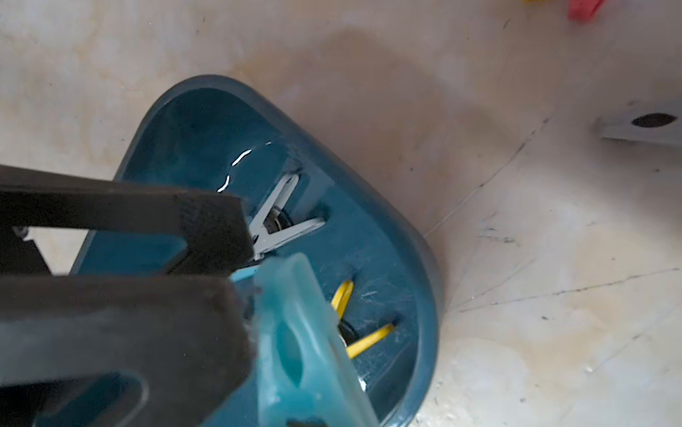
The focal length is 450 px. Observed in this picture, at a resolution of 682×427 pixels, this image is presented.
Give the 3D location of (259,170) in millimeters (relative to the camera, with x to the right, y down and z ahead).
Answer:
(-47, -22, 245)

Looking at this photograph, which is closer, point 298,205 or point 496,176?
point 496,176

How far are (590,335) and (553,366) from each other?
18mm

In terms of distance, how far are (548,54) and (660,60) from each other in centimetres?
3.5

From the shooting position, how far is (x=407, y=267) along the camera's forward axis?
148 millimetres

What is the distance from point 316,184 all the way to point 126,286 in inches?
6.87

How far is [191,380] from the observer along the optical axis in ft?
0.21

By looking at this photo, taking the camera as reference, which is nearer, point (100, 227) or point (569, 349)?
point (100, 227)

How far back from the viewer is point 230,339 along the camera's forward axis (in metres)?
0.06

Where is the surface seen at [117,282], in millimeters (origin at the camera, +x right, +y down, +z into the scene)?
(-31, 9, 58)

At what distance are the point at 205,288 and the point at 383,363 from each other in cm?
16.9

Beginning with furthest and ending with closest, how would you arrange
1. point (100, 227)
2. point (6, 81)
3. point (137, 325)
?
point (6, 81)
point (100, 227)
point (137, 325)

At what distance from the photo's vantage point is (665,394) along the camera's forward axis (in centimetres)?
18.1

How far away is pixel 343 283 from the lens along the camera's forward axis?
8.59 inches

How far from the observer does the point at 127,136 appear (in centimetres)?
29.3

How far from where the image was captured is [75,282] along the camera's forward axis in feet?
0.18

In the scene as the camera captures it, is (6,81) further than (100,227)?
Yes

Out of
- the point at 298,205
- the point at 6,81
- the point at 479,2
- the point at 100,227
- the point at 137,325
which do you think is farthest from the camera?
the point at 6,81

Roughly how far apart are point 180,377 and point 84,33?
0.34 meters

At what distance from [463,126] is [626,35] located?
61 millimetres

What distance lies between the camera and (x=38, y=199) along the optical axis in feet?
0.30

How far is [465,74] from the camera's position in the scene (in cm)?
20.6

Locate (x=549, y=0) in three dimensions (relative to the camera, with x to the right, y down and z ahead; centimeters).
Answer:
(8.0, -7.8, 19.4)
